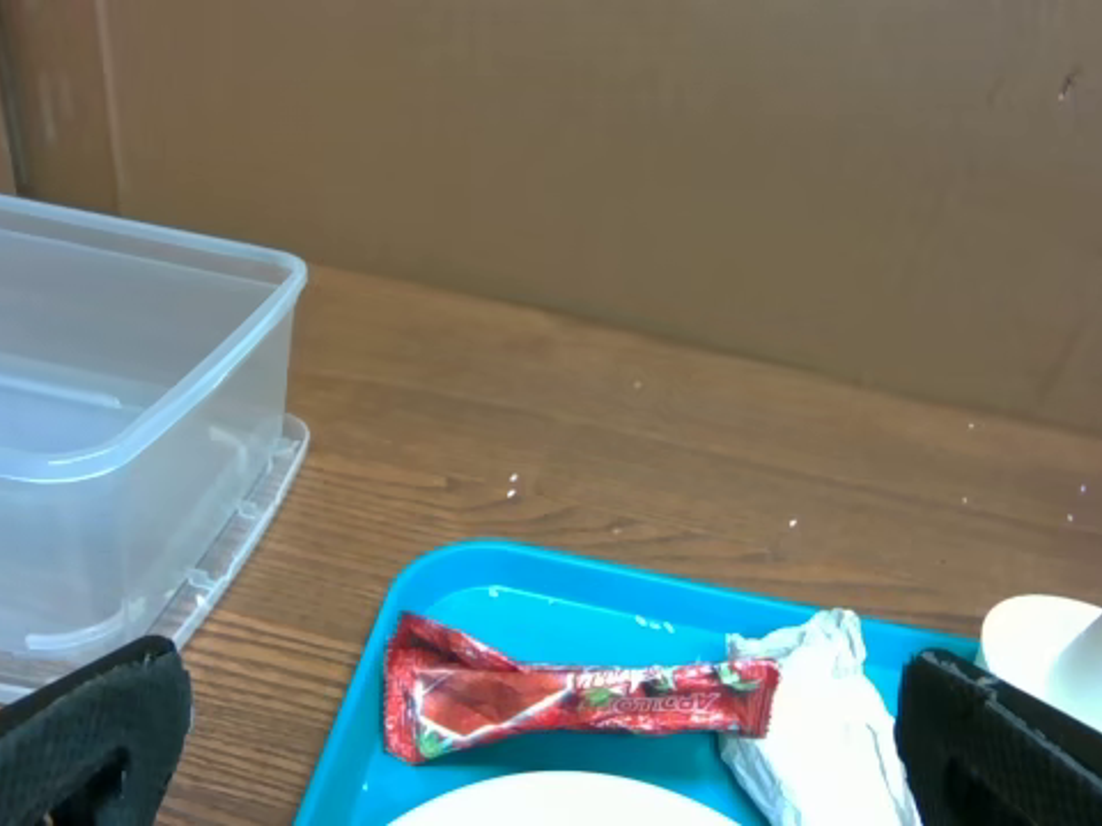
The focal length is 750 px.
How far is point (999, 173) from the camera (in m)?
0.524
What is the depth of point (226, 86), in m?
0.567
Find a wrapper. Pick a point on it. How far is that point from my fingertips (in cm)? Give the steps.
Where the fingertips would meet: at (537, 678), depth ≈ 9.5 cm
Wrapper: at (579, 691), depth ≈ 24.8 cm
Forward = object depth − fingertip depth = 24.8 − 9.5 = 15.3 cm
Right of the fingertips ≈ 1.2 cm
Down from the fingertips ≈ 5.8 cm
Distance = √(forward² + right² + down²) = √(15.3² + 1.2² + 5.8²) = 16.4 cm
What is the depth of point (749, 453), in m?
0.482
